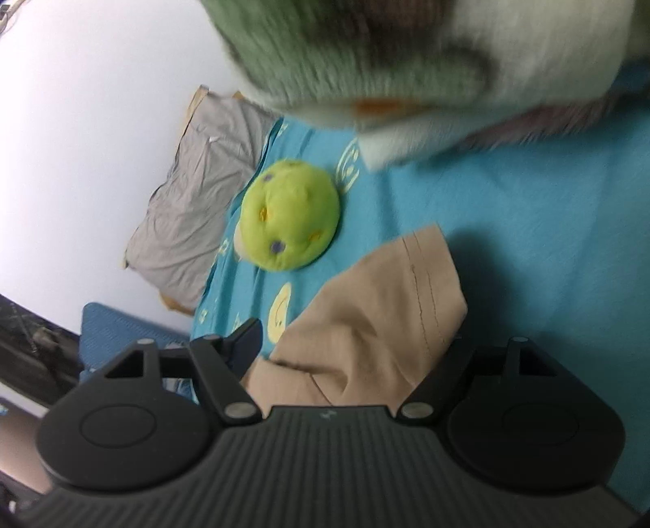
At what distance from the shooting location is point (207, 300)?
737 mm

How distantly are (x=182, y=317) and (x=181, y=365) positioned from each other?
4.108 ft

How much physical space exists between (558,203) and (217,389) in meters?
0.139

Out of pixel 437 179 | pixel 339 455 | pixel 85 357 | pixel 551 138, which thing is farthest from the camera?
pixel 85 357

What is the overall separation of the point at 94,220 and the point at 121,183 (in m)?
0.199

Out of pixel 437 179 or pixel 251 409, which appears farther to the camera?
pixel 437 179

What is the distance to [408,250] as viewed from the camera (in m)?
0.124

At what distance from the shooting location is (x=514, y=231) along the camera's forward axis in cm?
11.8

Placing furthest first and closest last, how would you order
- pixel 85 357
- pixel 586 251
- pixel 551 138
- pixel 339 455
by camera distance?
pixel 85 357 > pixel 551 138 > pixel 586 251 > pixel 339 455

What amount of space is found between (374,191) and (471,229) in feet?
0.351

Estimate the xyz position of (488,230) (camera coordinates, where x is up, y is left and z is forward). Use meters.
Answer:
(0.012, -0.074, 0.132)

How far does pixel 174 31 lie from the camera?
711 mm

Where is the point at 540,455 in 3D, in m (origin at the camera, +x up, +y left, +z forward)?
(-0.037, -0.038, 0.037)

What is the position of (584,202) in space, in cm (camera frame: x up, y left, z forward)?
(2.1, -10.1, 8.9)

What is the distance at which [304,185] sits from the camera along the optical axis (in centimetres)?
27.1

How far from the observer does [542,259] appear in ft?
0.333

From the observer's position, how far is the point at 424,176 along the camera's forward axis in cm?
18.7

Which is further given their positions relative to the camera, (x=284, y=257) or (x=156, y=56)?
(x=156, y=56)

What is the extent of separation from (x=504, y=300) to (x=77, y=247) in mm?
1373

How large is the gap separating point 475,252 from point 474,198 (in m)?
0.031

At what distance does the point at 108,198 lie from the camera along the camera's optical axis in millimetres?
885

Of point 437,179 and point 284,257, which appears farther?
point 284,257

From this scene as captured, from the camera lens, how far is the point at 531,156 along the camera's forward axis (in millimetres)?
117
